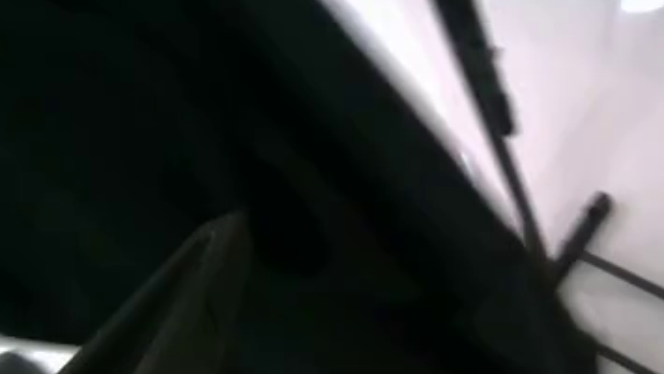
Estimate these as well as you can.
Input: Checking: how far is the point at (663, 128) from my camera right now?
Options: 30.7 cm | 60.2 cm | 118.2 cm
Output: 118.2 cm
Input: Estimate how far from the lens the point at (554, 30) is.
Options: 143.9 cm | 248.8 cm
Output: 143.9 cm
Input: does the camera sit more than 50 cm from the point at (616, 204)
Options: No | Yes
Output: Yes
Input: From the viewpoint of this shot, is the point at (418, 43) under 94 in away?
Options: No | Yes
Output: Yes
